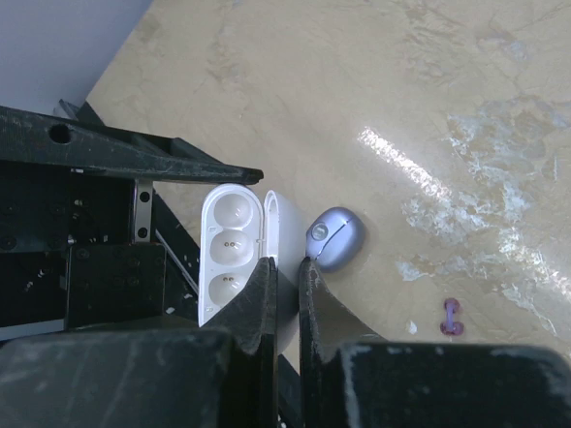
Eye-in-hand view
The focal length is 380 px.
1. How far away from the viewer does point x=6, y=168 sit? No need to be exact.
6 inches
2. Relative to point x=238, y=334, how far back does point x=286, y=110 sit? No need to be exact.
14 inches
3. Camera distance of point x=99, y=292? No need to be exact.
7 inches
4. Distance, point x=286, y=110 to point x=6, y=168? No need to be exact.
12 inches
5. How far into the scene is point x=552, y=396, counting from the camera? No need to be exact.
1 inch
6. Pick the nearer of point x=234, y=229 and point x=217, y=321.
point x=217, y=321
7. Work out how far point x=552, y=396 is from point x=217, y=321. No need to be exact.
3 inches
